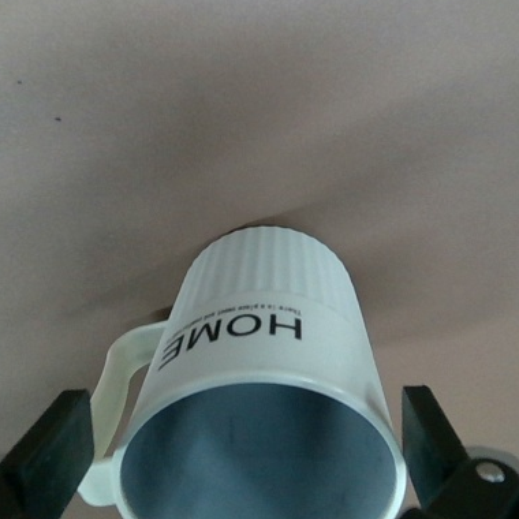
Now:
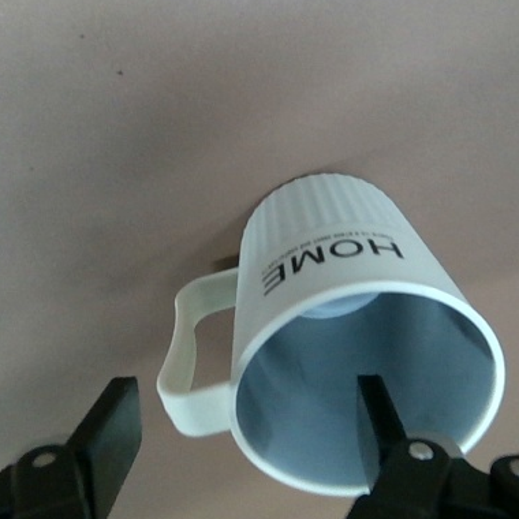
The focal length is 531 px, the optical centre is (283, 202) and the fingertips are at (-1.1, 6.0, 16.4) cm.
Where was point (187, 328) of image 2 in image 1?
[118, 379]
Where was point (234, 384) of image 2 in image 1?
[117, 461]
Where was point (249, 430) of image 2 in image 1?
[139, 504]
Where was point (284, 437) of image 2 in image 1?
[183, 510]
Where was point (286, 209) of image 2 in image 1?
[211, 267]
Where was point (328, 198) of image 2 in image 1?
[253, 259]
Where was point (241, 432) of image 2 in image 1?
[127, 507]
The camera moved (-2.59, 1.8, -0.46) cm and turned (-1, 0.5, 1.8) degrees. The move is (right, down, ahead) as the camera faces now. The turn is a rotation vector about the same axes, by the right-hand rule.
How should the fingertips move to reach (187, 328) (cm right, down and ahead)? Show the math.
In image 1: (118, 379)
Lens distortion: small
With the camera's turn undone = (118, 379) rotated by (1, -0.5, -1.8) degrees = (119, 374)
Parallax in x = 119 − 187 = -68 px
Pixels from centre = 119 − 283 = -164 px
Depth = (focal length × move right − pixels from centre × move ahead) ÷ parallax = (531 × (-2.59) − (-164) × (-0.46)) ÷ (-68) = (-1375.29 − 75.44) ÷ (-68) = -1450.73 ÷ (-68) = 21.3 cm
Right of the camera = (x − centre x) × depth ÷ focal length = (187 − 283) × 21.3 ÷ 531 = -3.9 cm
Down from the camera = (y − centre y) × depth ÷ focal length = (328 − 202) × 21.3 ÷ 531 = 5.1 cm
From the fingertips = (right, down, depth) − fingertips = (-3.9, 5.1, 21.3) − (-1.1, 6.0, 16.4) = (-2.8, -0.9, 4.9) cm
Between the fingers? no
